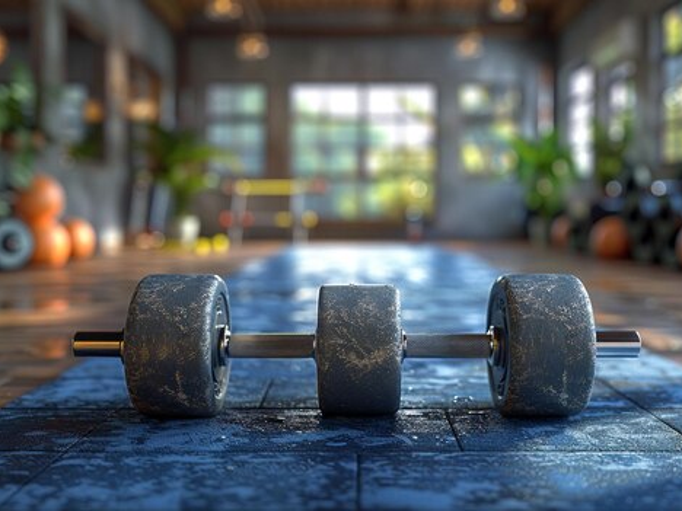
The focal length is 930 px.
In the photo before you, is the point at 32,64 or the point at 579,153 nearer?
the point at 32,64

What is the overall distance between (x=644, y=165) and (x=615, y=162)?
0.38 meters

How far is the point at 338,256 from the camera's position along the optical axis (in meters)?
7.88

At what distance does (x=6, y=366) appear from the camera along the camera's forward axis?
8.08 ft

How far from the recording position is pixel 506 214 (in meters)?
12.4

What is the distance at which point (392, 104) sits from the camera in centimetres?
1228

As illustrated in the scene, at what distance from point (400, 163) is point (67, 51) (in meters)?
4.52

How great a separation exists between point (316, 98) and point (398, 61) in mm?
1178

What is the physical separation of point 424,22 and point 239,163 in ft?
9.96

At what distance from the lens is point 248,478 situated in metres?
1.36

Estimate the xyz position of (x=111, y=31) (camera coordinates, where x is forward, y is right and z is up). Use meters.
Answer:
(9.19, -2.26, 2.21)

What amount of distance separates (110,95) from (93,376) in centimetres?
734

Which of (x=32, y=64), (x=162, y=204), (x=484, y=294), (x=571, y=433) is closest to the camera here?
(x=571, y=433)

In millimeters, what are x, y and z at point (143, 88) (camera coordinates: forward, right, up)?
(11258, -2386, 2026)

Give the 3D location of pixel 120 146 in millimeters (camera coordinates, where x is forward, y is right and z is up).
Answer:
(9811, -2324, 1151)

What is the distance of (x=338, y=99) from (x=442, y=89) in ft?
4.51

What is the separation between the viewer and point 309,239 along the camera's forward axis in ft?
39.8

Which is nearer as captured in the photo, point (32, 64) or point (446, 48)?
point (32, 64)

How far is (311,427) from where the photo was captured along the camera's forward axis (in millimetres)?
1699

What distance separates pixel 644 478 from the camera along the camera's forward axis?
1.35 metres

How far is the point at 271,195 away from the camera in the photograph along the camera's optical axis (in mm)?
12438

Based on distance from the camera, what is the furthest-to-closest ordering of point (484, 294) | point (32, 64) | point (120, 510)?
point (32, 64) > point (484, 294) > point (120, 510)
